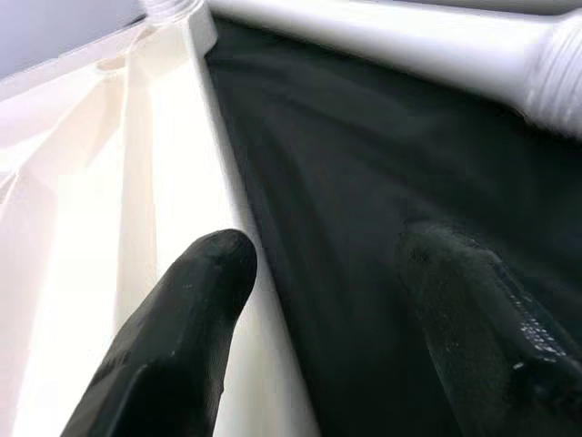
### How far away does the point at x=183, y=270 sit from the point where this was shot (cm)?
about 7.3cm

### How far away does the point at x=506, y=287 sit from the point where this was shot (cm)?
about 6.4cm

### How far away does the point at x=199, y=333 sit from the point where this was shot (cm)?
about 6.3cm

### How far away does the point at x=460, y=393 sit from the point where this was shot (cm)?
about 6.9cm

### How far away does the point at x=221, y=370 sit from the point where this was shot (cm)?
about 7.0cm

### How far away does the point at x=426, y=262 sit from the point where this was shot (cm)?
about 8.0cm

